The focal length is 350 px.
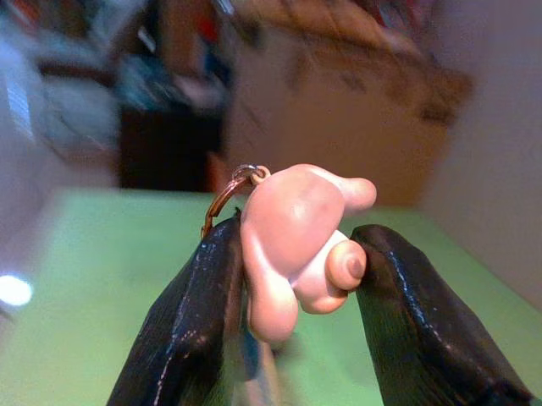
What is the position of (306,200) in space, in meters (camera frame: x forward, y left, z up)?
(0.088, -0.009, 0.001)

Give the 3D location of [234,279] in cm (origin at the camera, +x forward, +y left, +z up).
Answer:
(7.4, 0.8, -1.6)

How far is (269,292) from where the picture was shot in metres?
0.08

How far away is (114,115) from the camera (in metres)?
0.81

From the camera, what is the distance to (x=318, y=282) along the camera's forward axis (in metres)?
0.09

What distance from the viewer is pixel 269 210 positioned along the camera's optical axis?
0.09 metres

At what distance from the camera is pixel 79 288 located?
330 mm

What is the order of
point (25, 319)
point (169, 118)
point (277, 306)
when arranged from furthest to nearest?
point (169, 118), point (25, 319), point (277, 306)

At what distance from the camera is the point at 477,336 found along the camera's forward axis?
0.06 meters

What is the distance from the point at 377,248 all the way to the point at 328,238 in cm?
1.3

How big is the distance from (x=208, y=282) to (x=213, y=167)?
84.5 cm

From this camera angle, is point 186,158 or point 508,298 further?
point 186,158

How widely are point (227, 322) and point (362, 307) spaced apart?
4.4 centimetres

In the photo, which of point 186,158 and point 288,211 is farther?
point 186,158

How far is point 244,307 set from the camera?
85 mm

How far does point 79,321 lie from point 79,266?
0.246 feet

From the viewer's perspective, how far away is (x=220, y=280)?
7.0 cm
